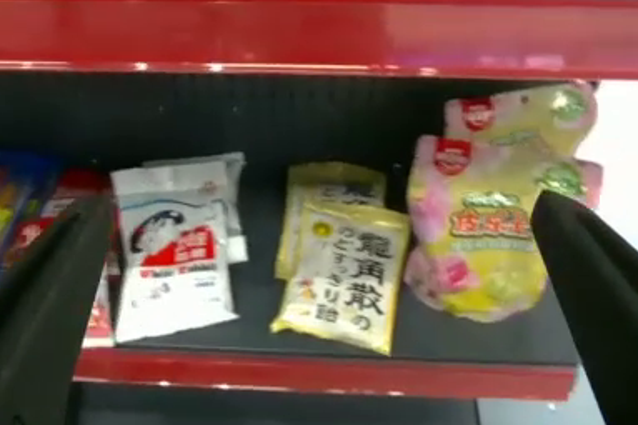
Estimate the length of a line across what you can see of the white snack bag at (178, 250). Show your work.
Physical span ≈ 11.9 cm
Edges: (125, 255), (225, 247)
Span in the image = √((225 - 125)² + (255 - 247)²) = 100 px
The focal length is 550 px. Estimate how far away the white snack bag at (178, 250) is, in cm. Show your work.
Depth = focal length · physical span / span in the image = 550 · 11.9 / 100 = 65.5 cm
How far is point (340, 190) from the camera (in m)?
0.747
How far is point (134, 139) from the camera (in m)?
0.770
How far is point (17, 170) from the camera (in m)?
0.755
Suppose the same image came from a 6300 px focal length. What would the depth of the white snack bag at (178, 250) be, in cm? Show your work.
Depth = focal length · physical span / span in the image = 6300 · 11.9 / 100 = 749.7 cm
